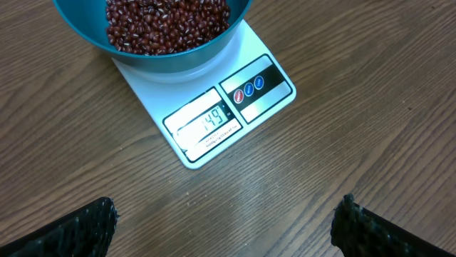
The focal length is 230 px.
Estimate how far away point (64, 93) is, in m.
0.260
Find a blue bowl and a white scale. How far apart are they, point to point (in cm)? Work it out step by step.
Blue bowl: pixel (83, 13), depth ≈ 20.4 cm
White scale: pixel (208, 103), depth ≈ 24.9 cm
Gap across the image ≈ 13.2 cm
Depth gap = 24.9 − 20.4 = 4.5 cm
Distance = √(gap across the image² + depth gap²) = √(13.2² + 4.5²) = 13.9 cm
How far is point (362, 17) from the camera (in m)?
0.313
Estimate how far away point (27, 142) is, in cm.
24.5
